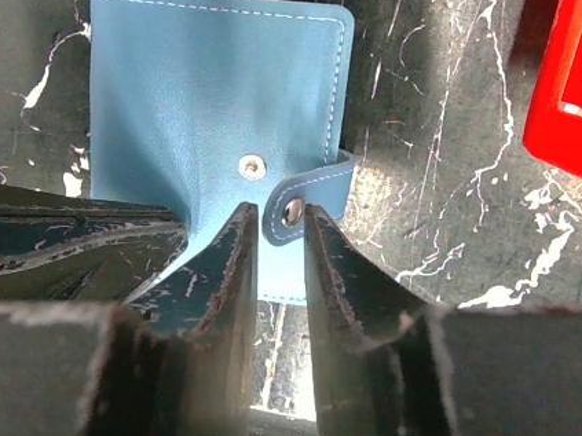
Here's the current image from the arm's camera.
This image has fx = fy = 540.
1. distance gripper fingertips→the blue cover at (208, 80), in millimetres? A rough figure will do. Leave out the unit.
47
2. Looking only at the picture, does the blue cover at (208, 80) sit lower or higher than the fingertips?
higher
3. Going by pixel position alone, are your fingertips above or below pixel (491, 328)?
above
